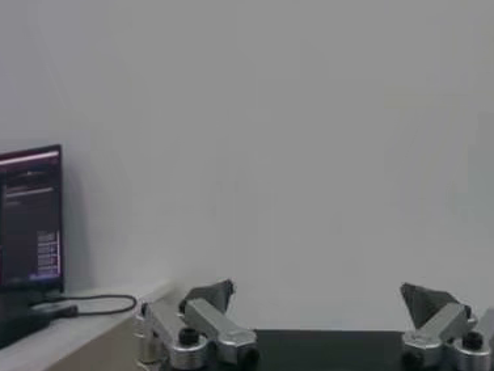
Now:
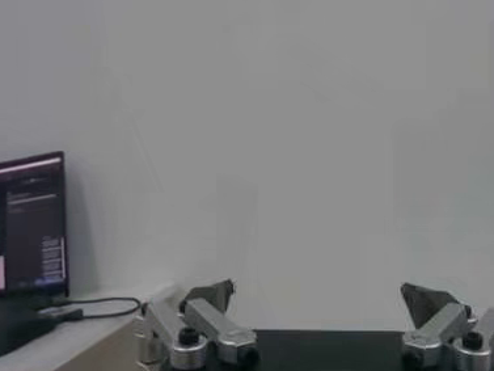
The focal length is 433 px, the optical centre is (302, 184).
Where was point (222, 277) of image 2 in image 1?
[221, 277]
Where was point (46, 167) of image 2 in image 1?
[44, 160]
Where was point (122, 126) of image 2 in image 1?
[122, 121]
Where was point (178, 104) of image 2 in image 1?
[179, 99]
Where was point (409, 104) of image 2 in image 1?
[413, 105]
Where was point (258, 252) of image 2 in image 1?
[257, 251]
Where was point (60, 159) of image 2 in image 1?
[58, 152]
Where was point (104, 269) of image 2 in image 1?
[100, 265]
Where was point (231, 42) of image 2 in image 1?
[234, 38]
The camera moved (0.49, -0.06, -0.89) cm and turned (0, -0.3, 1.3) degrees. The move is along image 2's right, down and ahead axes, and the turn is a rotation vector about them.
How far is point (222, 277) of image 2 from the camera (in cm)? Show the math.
In image 1: (221, 277)
Lens distortion: small
Without the rotation = (221, 277) rotated by (0, 0.3, -1.3) degrees = (225, 279)
Shift in x = 225 - 222 = 3 px, too small to triangulate
Depth ≈ 74.0 cm
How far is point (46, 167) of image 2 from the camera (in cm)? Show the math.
In image 1: (44, 160)
Lens distortion: small
Without the rotation = (44, 160) rotated by (0, 0.3, -1.3) degrees = (47, 166)
Shift in x = 47 - 46 = 1 px, too small to triangulate
Depth ≈ 77.1 cm
